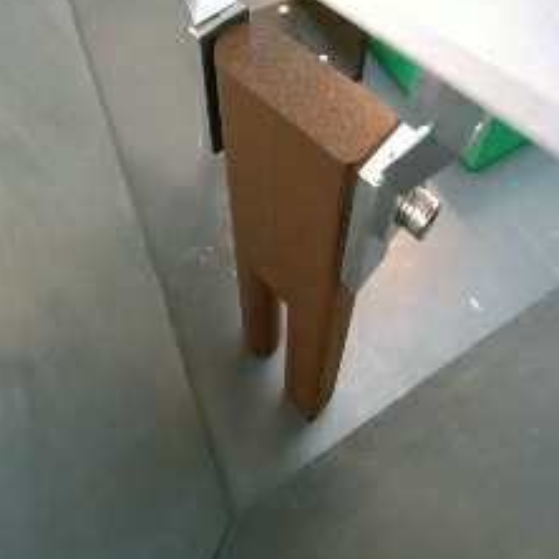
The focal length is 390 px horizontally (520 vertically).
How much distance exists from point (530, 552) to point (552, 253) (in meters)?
0.21

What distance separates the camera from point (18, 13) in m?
0.32

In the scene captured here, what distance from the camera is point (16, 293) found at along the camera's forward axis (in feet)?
0.59

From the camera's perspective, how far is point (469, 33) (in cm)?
6.7

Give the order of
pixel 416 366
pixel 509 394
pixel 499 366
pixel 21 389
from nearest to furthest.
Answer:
pixel 21 389
pixel 509 394
pixel 499 366
pixel 416 366

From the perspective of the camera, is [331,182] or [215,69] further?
[215,69]

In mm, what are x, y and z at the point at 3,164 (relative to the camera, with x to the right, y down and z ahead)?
(-157, -49, 217)

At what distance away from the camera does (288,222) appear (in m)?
0.14

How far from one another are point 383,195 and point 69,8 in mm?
425

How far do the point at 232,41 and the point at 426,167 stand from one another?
71mm

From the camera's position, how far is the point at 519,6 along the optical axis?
6.1 centimetres

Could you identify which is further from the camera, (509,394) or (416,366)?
(416,366)

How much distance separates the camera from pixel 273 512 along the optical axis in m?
0.19

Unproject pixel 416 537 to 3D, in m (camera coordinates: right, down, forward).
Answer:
(0.050, 0.071, 0.146)

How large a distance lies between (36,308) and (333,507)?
154mm

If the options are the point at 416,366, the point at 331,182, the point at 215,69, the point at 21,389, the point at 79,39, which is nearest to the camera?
the point at 331,182

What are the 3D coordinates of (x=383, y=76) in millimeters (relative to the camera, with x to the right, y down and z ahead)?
(98, -143, 365)

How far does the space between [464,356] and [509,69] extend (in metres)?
0.19

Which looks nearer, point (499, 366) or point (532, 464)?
point (532, 464)

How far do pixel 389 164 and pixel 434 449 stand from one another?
118mm

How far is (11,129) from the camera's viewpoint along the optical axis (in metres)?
0.24

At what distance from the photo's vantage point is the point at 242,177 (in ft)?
0.48

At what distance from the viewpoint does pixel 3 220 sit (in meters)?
0.20
